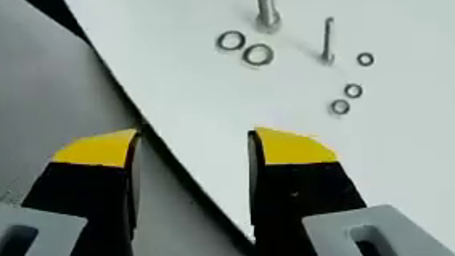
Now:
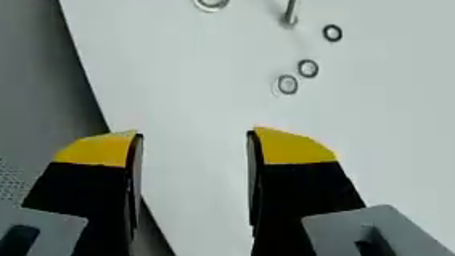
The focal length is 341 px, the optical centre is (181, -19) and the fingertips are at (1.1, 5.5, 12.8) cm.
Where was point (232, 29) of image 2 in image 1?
[279, 77]
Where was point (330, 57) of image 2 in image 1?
[368, 78]
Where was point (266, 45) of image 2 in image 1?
[312, 82]
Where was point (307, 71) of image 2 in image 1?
[353, 93]
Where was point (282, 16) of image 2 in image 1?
[320, 57]
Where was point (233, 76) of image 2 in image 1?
[292, 112]
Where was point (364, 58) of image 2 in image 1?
[401, 74]
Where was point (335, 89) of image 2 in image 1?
[380, 104]
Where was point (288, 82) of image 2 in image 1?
[340, 105]
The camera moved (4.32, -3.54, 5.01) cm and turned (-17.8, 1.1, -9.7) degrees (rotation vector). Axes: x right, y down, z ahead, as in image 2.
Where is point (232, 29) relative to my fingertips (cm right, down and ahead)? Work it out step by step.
In image 1: (279, 77)
Lens distortion: too large to triangulate
Depth by eye: about 30.4 cm
Right of the camera = (x - centre x) * depth / focal length = (232 - 181) * 30.4 / 341 = 4.5 cm
Down from the camera = (y - centre y) * depth / focal length = (29 - (-19)) * 30.4 / 341 = 4.3 cm
Offset = (right, down, depth) - fingertips = (4.5, 4.3, 30.4) - (1.1, 5.5, 12.8) = (3.4, -1.2, 17.6) cm
Is that point where the fingertips would close? no
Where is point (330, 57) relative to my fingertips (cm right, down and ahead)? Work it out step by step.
In image 1: (368, 78)
Lens distortion: too large to triangulate
Depth by eye: about 27.3 cm
Right of the camera: about 13.0 cm
Down from the camera: about 6.6 cm
Offset = (right, down, depth) - fingertips = (13.0, 6.6, 27.3) - (1.1, 5.5, 12.8) = (11.9, 1.1, 14.5) cm
Is that point where the fingertips would close? no
